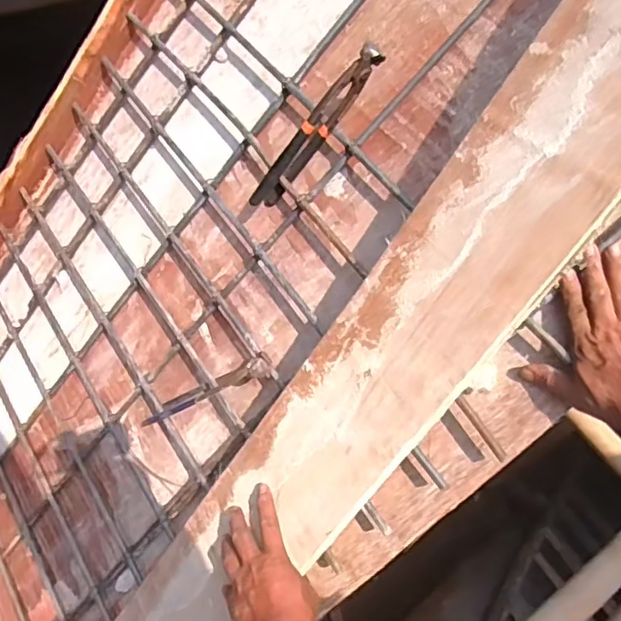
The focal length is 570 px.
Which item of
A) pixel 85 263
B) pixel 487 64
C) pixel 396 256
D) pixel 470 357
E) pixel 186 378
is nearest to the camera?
pixel 470 357

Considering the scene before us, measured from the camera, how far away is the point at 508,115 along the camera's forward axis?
490mm

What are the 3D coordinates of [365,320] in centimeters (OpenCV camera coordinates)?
(5.4, 1.0, 56.1)

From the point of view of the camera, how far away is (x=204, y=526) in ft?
2.218

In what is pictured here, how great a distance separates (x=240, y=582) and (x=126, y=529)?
1.140 ft

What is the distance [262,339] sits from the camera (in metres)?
0.733

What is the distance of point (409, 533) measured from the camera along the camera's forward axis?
619 mm

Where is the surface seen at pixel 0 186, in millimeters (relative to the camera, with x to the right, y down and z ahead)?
(-527, -210, 975)

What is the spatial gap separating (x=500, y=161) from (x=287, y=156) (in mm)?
284

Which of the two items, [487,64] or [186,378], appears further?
[186,378]

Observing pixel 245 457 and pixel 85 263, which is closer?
pixel 245 457

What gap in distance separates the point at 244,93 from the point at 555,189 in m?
0.474

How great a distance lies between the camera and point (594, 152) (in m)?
0.433

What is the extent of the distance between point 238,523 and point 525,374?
1.094 feet

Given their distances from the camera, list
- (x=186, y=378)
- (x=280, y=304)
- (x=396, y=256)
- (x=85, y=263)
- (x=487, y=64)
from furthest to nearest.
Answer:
(x=85, y=263)
(x=186, y=378)
(x=280, y=304)
(x=487, y=64)
(x=396, y=256)

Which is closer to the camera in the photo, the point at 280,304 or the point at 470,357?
the point at 470,357

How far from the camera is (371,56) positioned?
0.597 metres

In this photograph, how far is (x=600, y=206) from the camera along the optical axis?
1.398 ft

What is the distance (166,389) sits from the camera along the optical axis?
80.7cm

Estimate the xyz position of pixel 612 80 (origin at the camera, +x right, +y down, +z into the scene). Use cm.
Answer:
(22.8, -17.3, 43.3)

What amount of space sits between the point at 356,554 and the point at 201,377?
0.956 ft

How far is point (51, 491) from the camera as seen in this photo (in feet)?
2.916

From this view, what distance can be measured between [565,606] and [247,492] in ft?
3.665
